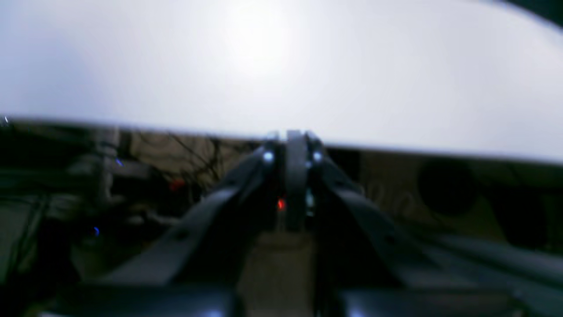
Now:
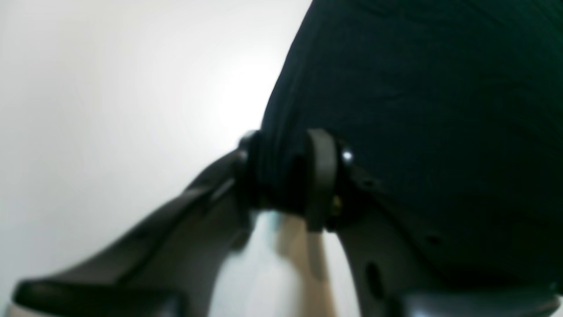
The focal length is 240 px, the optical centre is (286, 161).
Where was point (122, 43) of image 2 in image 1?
out of view
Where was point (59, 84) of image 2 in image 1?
out of view
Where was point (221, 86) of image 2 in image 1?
out of view
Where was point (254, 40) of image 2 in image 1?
out of view
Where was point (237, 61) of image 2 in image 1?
out of view
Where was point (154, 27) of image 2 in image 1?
out of view
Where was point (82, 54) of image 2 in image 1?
out of view
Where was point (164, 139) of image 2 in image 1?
out of view
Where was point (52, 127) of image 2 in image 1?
out of view
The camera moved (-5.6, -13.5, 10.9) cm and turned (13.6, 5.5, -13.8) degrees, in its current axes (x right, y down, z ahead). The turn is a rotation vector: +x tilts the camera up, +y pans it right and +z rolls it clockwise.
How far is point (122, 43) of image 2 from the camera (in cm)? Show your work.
Match in image 1: out of view, so can't triangulate
Estimated depth ≈ 12.3 cm
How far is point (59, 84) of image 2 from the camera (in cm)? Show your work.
Match in image 1: out of view, so can't triangulate
Estimated depth ≈ 11.2 cm
